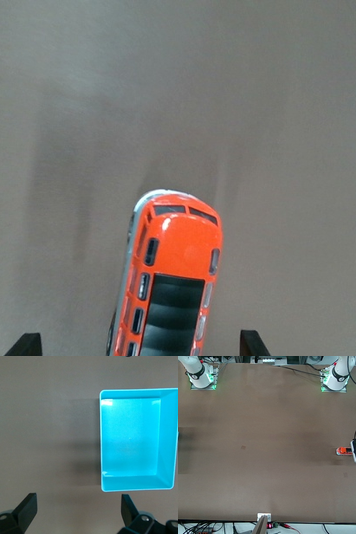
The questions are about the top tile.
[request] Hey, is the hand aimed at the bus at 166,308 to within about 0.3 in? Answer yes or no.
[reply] No
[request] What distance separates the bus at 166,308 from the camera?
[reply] 6.7 in
